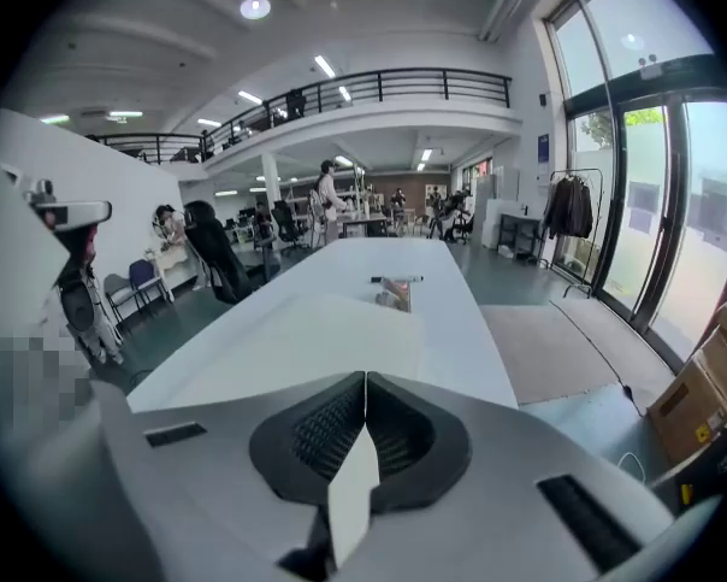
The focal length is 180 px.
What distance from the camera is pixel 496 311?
60.24 inches

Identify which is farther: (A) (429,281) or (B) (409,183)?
(B) (409,183)

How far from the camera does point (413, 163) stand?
15.890 feet

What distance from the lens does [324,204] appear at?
2.45 m

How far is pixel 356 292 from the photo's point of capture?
473 millimetres

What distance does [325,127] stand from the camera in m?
2.88

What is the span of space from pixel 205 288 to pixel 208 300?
2.200ft

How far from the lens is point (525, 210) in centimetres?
248.7

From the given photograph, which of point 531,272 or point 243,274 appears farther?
point 531,272

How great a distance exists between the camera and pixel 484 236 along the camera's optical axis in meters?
3.56

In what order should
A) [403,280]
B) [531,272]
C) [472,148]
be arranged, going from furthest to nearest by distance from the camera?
[472,148]
[531,272]
[403,280]

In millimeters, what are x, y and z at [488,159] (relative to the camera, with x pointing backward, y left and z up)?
(-3806, -3503, 3687)

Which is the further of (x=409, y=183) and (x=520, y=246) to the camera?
(x=409, y=183)

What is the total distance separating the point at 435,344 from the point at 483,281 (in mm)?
2321

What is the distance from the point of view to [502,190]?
2.84 meters

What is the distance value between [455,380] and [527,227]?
12.412ft

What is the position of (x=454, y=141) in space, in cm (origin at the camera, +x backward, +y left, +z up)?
(-358.9, -234.9, 387.0)

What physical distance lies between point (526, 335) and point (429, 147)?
519.2 cm

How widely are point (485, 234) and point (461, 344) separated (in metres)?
4.29

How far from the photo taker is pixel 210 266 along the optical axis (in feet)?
4.00

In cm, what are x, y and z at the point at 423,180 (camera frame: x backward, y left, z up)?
(-495.0, -184.4, 343.8)

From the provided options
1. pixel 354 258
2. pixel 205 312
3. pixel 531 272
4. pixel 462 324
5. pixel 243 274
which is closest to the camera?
pixel 462 324

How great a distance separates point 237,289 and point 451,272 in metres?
1.50
